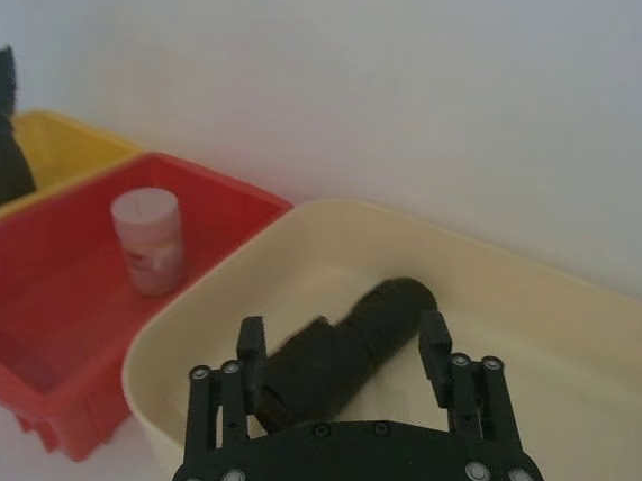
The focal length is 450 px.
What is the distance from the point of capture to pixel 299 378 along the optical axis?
27.7 centimetres

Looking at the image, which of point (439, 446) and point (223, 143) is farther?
point (223, 143)

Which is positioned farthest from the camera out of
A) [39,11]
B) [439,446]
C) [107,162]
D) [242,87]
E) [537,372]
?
[39,11]

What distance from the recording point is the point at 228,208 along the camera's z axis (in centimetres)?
42.1

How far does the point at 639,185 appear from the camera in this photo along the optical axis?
1.015 feet

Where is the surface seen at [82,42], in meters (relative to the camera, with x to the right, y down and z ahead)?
(-0.281, -0.234, 0.513)

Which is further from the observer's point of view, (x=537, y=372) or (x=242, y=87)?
(x=242, y=87)

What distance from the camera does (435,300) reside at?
368 mm

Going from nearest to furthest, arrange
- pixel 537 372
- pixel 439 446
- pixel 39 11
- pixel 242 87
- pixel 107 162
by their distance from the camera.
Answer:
pixel 439 446 < pixel 537 372 < pixel 242 87 < pixel 107 162 < pixel 39 11

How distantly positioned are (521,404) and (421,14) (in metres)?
0.30

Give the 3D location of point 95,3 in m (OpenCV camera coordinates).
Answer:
(-0.247, -0.259, 0.474)

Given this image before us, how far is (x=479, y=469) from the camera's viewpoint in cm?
10.1

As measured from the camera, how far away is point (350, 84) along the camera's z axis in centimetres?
37.8

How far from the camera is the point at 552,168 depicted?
33.1 centimetres

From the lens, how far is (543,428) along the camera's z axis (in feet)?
1.04

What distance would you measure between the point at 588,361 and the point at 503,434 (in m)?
0.29

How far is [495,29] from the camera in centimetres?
30.4

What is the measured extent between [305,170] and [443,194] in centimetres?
14.0

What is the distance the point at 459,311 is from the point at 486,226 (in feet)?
0.26

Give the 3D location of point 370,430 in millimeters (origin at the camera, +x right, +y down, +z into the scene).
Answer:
(12, 48, 112)

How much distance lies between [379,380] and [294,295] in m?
0.11

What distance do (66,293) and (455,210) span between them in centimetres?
34.2

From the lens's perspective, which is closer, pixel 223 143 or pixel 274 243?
pixel 274 243
